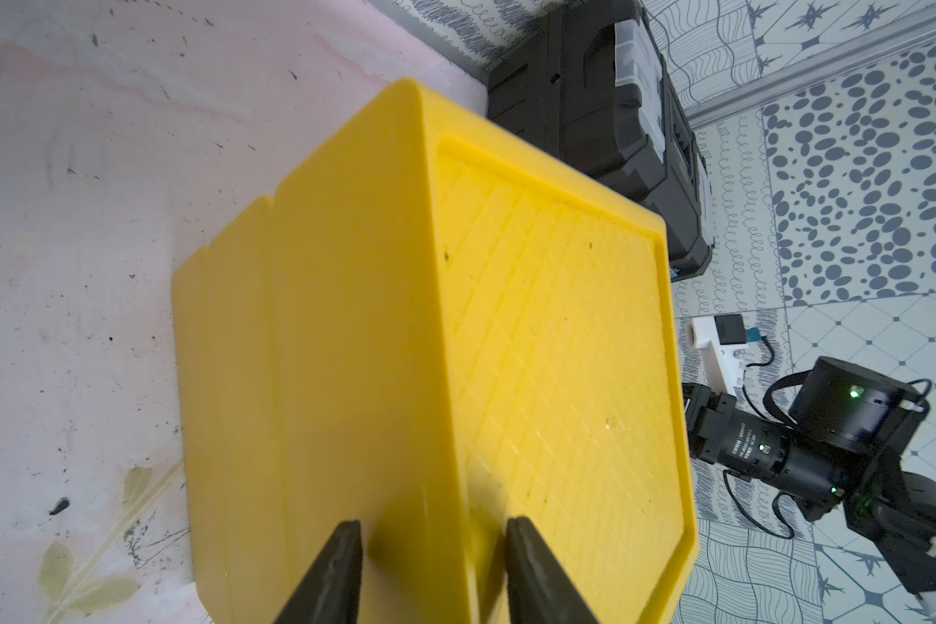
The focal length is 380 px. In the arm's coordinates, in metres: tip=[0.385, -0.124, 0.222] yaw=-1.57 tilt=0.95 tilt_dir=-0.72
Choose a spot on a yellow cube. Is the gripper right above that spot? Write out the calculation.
Yellow cube: at (426, 323)
Spot straight below the gripper: (435, 543)
Error right in the image ≈ -0.020 m
Error up in the image ≈ 0.047 m
Image right, in the arm's axes = (cos(yaw), sin(yaw)) = (cos(-1.57), sin(-1.57)) = (0.001, -1.000)
Image up, in the arm's axes = (-sin(yaw), cos(yaw)) = (1.000, 0.001)
Move = error right · image right + error up · image up = -0.020 · (0.001, -1.000) + 0.047 · (1.000, 0.001) = (0.047, 0.020) m
New position = tip + move = (0.385, -0.124) + (0.047, 0.020) = (0.432, -0.104) m
Length of the move = √(0.047² + 0.020²) = 0.051 m
Lined up (within 0.02 m)? 0.051 ≥ 0.02, so no
